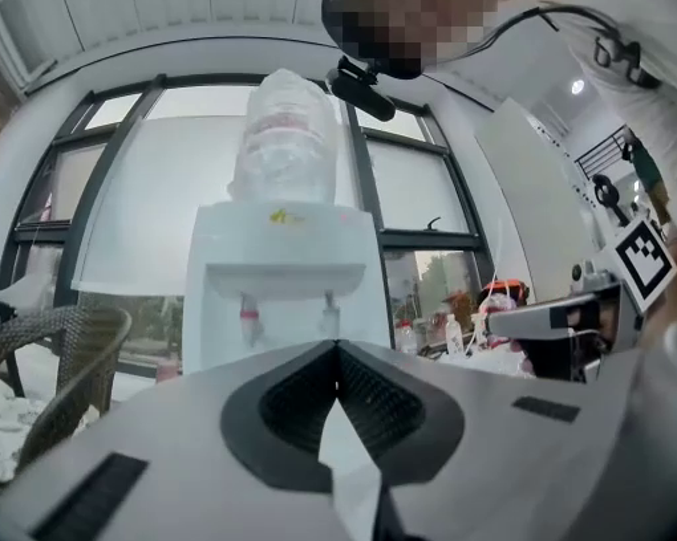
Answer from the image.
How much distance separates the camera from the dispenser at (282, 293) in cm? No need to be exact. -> The distance between the camera and the dispenser at (282, 293) comes out to 30 centimeters.
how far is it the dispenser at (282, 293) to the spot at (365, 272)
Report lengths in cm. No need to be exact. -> The spot at (365, 272) lies at a distance from the dispenser at (282, 293) of about 14 centimeters.
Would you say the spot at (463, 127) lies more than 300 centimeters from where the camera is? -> nope
